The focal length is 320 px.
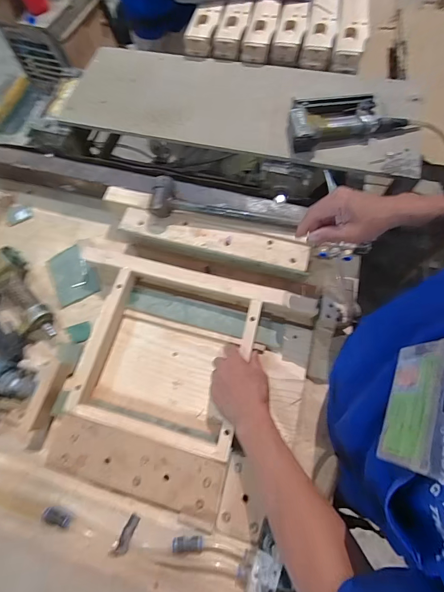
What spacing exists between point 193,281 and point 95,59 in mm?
656

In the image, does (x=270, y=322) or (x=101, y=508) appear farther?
(x=270, y=322)

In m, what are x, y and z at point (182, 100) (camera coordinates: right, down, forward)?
(-0.094, -0.467, 0.709)

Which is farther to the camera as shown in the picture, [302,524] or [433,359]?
[302,524]

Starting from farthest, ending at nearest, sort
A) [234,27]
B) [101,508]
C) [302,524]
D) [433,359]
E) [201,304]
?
1. [234,27]
2. [201,304]
3. [101,508]
4. [302,524]
5. [433,359]

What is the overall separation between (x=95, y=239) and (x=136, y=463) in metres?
0.474

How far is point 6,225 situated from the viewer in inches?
30.09

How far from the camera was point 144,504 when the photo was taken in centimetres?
51.9

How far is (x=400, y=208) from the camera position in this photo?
0.442 metres

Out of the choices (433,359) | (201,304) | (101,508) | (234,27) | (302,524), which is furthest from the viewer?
(234,27)

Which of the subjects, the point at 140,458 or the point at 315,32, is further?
the point at 315,32

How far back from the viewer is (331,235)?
0.472 metres

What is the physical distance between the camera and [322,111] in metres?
0.650

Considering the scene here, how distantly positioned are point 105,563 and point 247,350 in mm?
340

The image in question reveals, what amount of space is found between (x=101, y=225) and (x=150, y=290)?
0.226 metres

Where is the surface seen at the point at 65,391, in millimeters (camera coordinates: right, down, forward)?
(-291, 171, 623)

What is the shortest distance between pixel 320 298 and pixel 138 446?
16.16 inches

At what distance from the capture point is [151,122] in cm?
69.8

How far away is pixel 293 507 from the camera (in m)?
0.384

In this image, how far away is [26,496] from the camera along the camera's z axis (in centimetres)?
52.4

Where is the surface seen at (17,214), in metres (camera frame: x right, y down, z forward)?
(-0.507, -0.207, 0.777)

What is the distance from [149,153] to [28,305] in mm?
544

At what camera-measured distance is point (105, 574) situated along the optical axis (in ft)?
1.475
